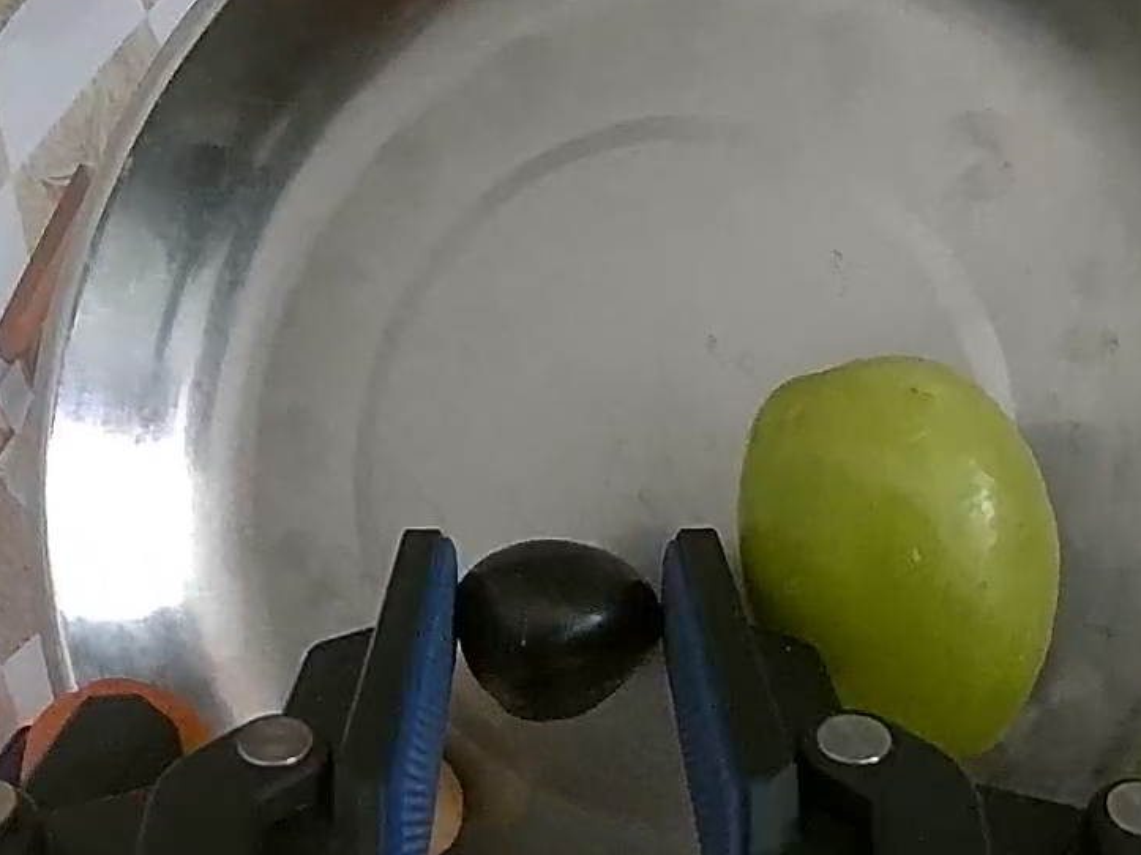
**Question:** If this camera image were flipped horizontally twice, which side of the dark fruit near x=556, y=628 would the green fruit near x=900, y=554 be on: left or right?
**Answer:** Right.

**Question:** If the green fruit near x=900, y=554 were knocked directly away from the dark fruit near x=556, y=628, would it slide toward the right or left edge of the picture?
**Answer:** Right.

